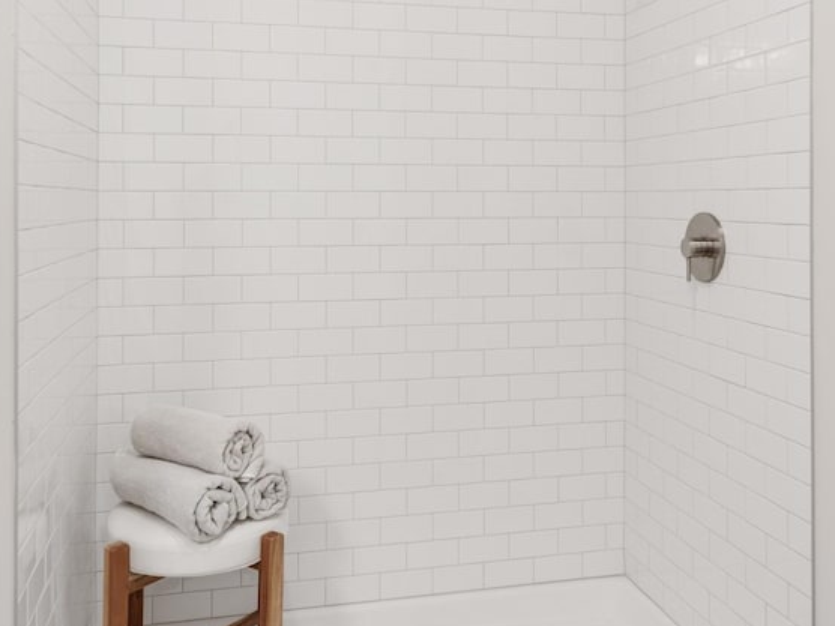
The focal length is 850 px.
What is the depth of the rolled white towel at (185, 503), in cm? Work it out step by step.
Endpoints: (110, 480), (244, 517)
Actual span ≈ 29.7 cm
Apparent span = √((244 − 110)² + (517 − 480)²) = 139 px
Distance = focal length × actual span ÷ apparent span = 850 × 29.7 ÷ 139 = 181.6 cm
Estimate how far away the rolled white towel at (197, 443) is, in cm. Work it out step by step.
Endpoints: (130, 426), (263, 454)
Actual span ≈ 30.2 cm
Apparent span = √((263 − 130)² + (454 − 426)²) = 136 px
Distance = focal length × actual span ÷ apparent span = 850 × 30.2 ÷ 136 = 188.8 cm
